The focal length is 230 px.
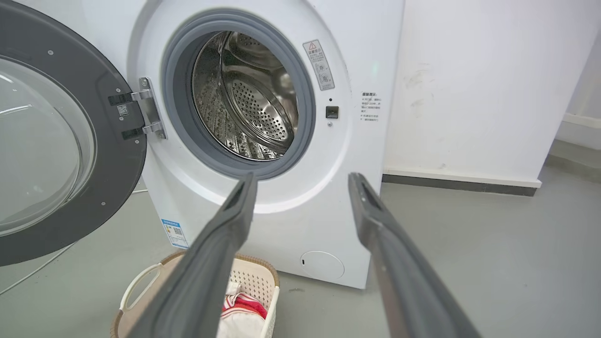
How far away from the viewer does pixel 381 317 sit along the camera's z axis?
534 millimetres

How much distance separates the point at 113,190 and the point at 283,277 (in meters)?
0.48

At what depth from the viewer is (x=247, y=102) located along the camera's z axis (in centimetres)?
85.7

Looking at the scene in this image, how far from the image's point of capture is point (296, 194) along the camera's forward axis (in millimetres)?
515

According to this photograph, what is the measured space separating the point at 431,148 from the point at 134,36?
3.337 ft

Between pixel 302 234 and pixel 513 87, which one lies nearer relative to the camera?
pixel 302 234

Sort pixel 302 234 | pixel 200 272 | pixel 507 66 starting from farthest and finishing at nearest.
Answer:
1. pixel 507 66
2. pixel 302 234
3. pixel 200 272

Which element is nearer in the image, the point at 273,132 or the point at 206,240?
the point at 206,240

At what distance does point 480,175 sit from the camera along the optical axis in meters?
0.93

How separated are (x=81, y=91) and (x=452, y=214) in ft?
3.67

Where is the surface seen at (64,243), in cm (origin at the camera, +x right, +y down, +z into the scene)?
(-49.2, 16.4, 46.8)

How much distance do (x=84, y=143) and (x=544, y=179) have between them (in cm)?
162.5

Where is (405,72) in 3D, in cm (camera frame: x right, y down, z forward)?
(39.8, -34.8, 85.0)

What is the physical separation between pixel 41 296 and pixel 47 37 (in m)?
0.73

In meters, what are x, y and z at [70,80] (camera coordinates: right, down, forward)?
(-0.406, -0.154, 0.398)

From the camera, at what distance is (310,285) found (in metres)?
0.64

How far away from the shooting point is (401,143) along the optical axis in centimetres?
97.6

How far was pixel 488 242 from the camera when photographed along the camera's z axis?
72.4cm

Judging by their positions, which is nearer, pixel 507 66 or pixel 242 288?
pixel 242 288

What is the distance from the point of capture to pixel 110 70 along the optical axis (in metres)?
0.44

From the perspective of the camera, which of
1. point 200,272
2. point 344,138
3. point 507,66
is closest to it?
point 200,272

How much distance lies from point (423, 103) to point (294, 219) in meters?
0.70

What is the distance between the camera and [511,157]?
0.87 metres
